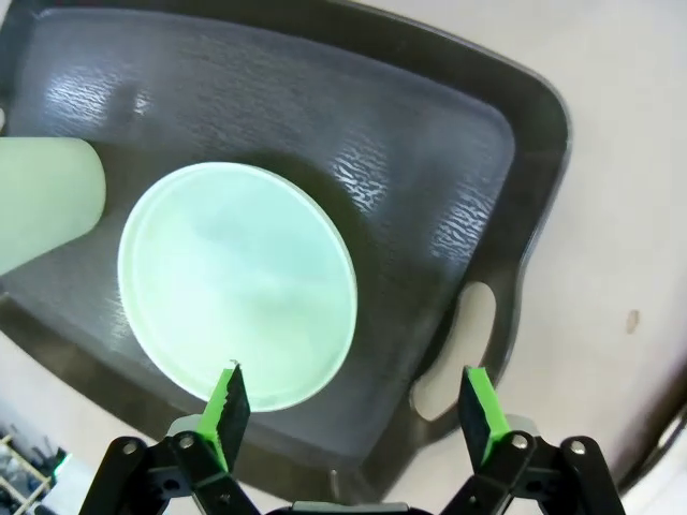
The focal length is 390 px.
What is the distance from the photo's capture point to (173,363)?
0.583ft

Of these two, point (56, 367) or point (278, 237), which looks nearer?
point (278, 237)

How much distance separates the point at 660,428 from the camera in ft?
0.683

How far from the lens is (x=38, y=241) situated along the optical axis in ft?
0.530

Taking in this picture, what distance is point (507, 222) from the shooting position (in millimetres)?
178

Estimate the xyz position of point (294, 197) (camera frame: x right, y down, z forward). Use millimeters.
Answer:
(-19, -26, 148)

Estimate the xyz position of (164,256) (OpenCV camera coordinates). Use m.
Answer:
(-0.089, -0.004, 0.179)

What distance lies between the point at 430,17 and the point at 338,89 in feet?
0.201

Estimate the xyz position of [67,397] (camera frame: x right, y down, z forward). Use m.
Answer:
(-0.261, 0.124, 0.287)

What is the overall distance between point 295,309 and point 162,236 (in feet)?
0.251

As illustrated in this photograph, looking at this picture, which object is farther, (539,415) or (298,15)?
(539,415)

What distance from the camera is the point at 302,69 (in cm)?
18.0

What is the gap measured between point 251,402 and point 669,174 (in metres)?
0.255

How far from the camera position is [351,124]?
185 mm

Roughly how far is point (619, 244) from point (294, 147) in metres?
0.187

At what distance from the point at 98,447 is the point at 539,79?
0.448 m

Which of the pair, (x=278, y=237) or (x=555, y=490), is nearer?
(x=555, y=490)

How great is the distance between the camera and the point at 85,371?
0.248m

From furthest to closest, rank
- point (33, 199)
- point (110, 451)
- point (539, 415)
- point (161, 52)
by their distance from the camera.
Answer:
point (539, 415) > point (161, 52) > point (33, 199) > point (110, 451)

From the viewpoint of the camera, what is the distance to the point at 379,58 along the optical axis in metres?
0.172

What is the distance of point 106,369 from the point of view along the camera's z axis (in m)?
0.254

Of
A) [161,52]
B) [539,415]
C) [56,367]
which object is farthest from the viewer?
[56,367]

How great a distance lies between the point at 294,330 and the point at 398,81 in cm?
13.7
